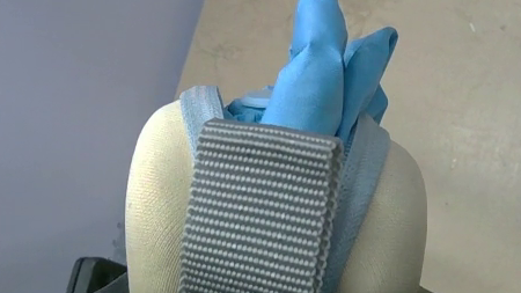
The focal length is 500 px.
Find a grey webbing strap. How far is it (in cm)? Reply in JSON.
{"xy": [266, 168], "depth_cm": 8.2}
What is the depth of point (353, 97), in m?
0.101
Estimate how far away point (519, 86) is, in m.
0.400
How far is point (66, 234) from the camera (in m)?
0.742
